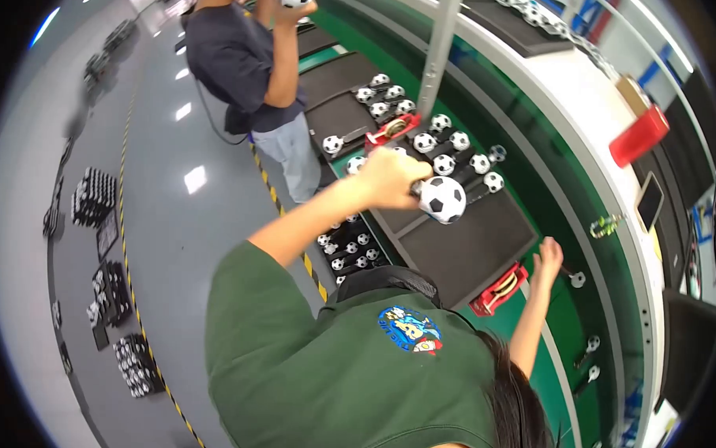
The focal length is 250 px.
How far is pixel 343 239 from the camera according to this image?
1450 millimetres

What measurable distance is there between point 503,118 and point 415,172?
1000 millimetres

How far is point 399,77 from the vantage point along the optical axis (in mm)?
1104

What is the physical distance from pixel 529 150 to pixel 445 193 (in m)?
0.98

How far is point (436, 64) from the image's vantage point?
0.55 meters

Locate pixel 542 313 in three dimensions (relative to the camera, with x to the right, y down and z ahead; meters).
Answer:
(0.388, 0.188, 0.380)

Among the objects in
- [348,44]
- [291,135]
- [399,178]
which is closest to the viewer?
[399,178]

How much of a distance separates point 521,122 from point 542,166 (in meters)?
0.46

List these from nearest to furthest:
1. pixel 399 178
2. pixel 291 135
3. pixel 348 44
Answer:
pixel 399 178, pixel 291 135, pixel 348 44

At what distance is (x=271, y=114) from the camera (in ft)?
2.06

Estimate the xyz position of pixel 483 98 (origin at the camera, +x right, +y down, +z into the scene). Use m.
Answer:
(0.624, -0.629, 0.991)

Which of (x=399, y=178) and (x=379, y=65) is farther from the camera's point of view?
(x=379, y=65)

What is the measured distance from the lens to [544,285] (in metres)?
0.39

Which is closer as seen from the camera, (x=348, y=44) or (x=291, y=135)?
(x=291, y=135)

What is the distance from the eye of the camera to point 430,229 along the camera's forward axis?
65.1cm

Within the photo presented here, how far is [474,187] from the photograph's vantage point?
687mm

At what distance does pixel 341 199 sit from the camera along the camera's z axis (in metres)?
0.34

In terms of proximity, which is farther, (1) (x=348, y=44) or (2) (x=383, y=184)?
(1) (x=348, y=44)

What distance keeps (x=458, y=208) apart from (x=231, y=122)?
0.82m

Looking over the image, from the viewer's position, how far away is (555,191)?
820 millimetres

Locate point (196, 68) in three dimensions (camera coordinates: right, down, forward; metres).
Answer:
(-0.416, -0.399, 0.426)

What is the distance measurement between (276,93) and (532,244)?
2.867ft

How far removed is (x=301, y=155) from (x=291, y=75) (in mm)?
465
